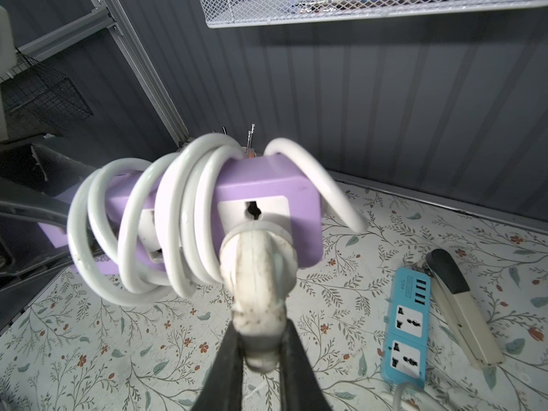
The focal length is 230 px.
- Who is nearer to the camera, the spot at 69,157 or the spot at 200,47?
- the spot at 69,157
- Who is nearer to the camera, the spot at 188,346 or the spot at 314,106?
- the spot at 188,346
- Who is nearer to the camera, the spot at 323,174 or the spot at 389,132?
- the spot at 323,174
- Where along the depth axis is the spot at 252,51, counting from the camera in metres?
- 0.484 m
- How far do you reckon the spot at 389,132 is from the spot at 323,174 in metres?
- 0.443 m
